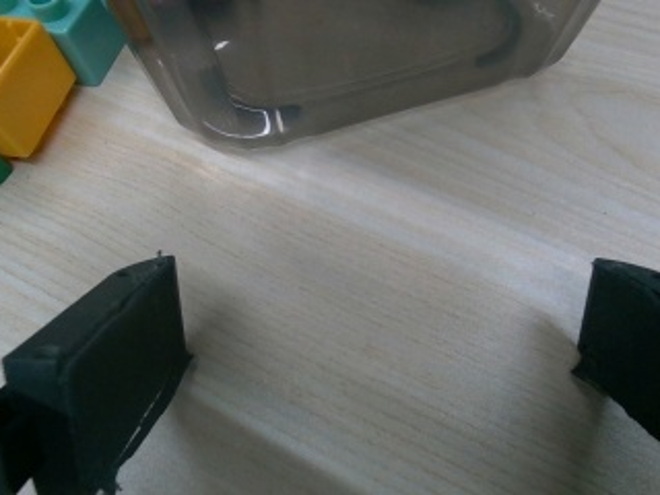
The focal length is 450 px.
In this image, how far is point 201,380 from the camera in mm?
96

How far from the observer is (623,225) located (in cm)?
11.1

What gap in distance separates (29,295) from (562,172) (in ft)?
0.451

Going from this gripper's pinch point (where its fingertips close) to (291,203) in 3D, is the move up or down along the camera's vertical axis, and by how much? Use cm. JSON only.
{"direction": "up", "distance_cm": 1.8}

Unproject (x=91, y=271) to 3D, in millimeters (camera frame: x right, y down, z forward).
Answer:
(-57, 6, 109)

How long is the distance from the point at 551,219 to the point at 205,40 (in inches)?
3.62

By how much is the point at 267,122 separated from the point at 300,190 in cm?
2.1

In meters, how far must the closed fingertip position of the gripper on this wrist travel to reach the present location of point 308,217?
0.022

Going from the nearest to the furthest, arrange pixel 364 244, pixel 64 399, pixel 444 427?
pixel 64 399
pixel 444 427
pixel 364 244

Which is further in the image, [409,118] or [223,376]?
[409,118]

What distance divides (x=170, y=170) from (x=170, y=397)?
61 mm

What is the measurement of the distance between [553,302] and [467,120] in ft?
0.188

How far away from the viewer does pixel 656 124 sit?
0.414ft

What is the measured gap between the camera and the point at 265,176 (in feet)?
0.397

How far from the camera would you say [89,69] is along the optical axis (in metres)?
0.132

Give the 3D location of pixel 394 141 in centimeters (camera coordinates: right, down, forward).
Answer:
(1.8, -3.0, 12.6)

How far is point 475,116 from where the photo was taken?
0.425 ft

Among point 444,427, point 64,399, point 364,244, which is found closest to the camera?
point 64,399

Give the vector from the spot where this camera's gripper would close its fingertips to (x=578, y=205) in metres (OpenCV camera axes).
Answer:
(0.053, -0.017, 0.002)

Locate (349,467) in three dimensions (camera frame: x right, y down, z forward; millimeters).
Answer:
(4, 43, 88)

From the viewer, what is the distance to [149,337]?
0.069m

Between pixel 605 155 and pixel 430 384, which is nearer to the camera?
pixel 430 384

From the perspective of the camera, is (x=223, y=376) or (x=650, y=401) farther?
(x=223, y=376)

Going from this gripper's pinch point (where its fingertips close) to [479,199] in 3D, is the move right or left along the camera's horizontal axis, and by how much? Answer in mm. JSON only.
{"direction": "right", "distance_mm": 28}

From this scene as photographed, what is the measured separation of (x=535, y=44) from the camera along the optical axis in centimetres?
12.6

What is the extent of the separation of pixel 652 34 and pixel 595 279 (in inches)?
4.58

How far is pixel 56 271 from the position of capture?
10.9 cm
